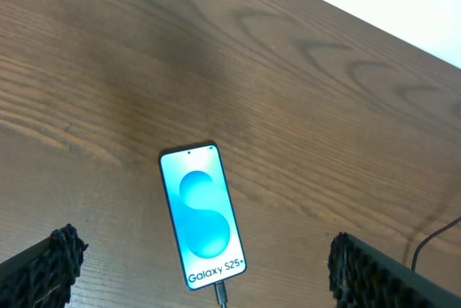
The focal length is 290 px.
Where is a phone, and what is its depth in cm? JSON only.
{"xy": [202, 214], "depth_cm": 33.6}
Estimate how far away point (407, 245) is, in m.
0.429
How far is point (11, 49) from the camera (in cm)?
31.5
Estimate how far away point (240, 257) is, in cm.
34.1
